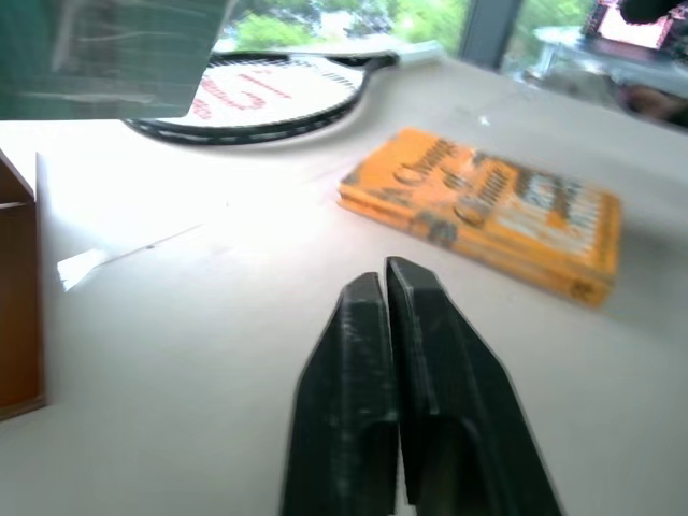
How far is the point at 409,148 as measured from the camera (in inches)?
16.38

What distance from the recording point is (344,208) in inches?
14.45

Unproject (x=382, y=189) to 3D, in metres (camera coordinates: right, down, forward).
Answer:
(0.031, -0.058, 0.351)

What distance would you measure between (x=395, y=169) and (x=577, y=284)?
0.176 m

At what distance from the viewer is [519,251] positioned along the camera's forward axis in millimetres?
303

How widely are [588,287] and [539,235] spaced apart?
0.051m

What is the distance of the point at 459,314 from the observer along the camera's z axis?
0.073m

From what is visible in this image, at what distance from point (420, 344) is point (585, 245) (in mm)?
297

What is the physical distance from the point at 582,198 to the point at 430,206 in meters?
0.145

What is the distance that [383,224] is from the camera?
1.152 feet

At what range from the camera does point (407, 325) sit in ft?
0.232

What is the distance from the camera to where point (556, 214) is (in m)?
0.342

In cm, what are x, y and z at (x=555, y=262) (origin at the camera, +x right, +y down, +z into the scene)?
(14.8, 0.2, 29.5)

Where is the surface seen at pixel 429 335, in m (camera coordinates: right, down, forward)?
(0.014, 0.012, 0.068)

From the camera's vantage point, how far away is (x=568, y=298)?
0.969 ft

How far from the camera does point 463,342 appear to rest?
0.068m

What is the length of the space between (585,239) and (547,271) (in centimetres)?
5.0

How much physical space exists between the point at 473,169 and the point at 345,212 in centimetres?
13.0
